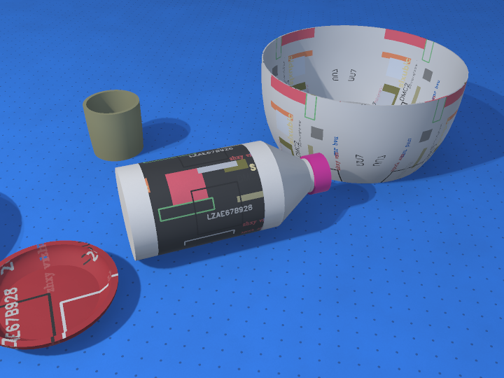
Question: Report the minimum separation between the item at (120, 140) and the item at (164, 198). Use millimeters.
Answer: Approximately 84 millimeters.

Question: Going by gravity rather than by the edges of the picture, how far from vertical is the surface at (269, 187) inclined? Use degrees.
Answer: Approximately 32°.

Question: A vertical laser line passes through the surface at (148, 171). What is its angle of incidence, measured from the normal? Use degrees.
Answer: Approximately 4°.

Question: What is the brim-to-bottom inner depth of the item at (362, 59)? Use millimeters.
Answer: Approximately 77 millimeters.

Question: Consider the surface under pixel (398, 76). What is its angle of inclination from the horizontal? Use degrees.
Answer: Approximately 80°.

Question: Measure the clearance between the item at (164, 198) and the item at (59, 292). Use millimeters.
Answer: Approximately 13 millimeters.

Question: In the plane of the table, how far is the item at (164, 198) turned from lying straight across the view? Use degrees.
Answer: Approximately 21°.

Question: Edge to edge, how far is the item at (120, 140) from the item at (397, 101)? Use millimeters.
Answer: Approximately 109 millimeters.

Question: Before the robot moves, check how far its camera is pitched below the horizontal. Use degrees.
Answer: Approximately 36°.

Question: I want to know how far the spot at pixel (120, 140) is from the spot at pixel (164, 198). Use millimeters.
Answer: Approximately 143 millimeters.

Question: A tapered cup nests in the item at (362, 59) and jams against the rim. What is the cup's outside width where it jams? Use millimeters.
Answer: Approximately 173 millimeters.

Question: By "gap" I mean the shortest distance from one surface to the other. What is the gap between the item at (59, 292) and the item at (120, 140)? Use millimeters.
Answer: Approximately 120 millimeters.

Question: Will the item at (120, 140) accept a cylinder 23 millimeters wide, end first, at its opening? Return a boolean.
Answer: True

